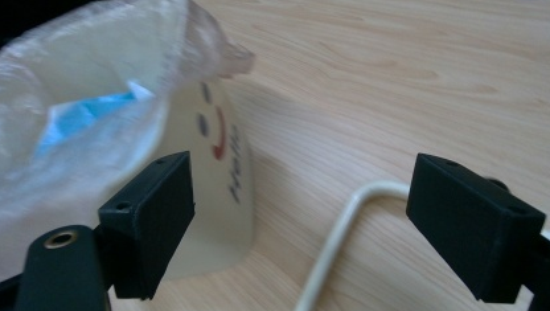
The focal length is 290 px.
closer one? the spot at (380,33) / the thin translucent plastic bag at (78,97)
the thin translucent plastic bag at (78,97)
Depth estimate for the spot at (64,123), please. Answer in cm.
20.3cm
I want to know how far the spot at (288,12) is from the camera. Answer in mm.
411mm
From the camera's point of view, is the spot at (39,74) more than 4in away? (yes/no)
yes
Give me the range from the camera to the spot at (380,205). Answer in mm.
223mm
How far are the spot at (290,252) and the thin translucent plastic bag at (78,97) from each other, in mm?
210mm
